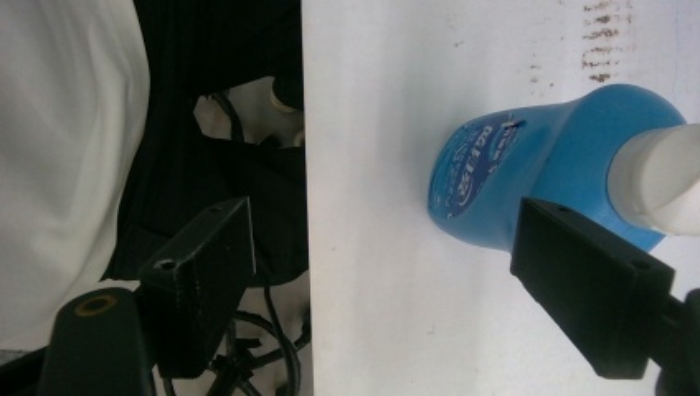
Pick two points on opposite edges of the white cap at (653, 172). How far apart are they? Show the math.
Actual size: about 3.0 cm
Edge pixels: (653, 131), (653, 228)
Apparent size = 228 - 131 = 97 px
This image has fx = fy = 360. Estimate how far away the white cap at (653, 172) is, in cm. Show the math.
Depth = focal length * actual size / apparent size = 360 * 3.0 / 97 = 11.1 cm
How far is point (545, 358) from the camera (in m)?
0.309
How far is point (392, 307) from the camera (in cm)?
30.3
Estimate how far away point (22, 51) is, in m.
0.248
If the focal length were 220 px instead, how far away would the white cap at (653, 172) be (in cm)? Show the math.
Depth = focal length * actual size / apparent size = 220 * 3.0 / 97 = 6.8 cm
